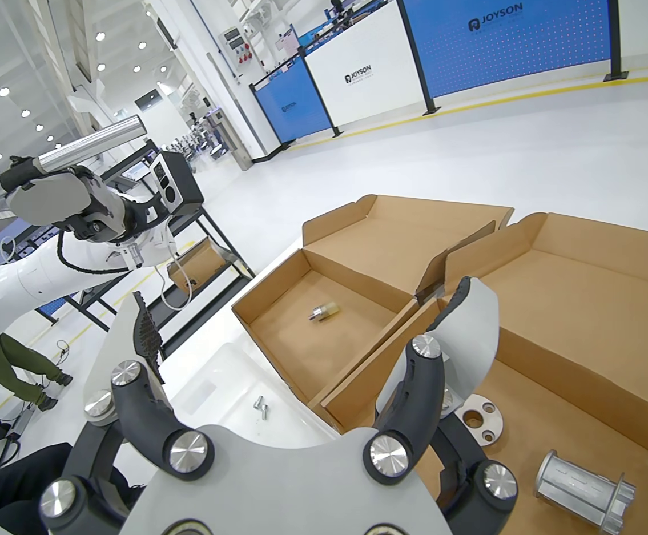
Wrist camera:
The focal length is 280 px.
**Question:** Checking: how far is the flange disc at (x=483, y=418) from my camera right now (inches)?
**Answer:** 12.0 inches.

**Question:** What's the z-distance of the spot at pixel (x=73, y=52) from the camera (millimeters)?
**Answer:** 3196 millimeters.

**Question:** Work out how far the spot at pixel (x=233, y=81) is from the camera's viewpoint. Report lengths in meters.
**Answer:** 3.284 meters.

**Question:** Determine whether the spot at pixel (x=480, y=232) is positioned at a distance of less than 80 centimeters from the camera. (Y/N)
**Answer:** Y.

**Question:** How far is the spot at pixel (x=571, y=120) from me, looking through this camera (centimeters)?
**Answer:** 171.4 centimeters.

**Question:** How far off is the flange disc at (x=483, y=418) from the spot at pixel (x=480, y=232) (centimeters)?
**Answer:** 26.2 centimeters.

